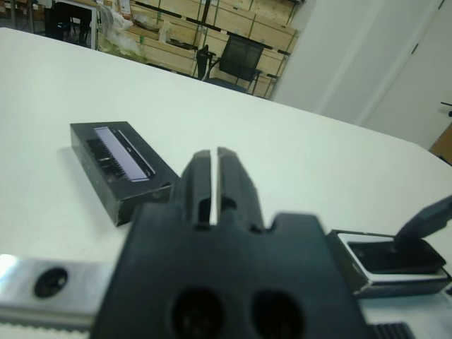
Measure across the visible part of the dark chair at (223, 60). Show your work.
Actual size ≈ 67.9 cm
Endpoints: (197, 53), (257, 69)
Apparent size = √((257 - 197)² + (69 - 53)²) = 62 px
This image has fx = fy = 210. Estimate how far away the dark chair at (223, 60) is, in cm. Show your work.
Depth = focal length × actual size / apparent size = 210 × 67.9 / 62 = 230.0 cm
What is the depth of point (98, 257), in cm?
12.6
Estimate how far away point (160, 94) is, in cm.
40.8
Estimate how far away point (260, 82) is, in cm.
264.8
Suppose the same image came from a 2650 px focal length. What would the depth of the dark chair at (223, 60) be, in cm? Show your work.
Depth = focal length × actual size / apparent size = 2650 × 67.9 / 62 = 2902.2 cm
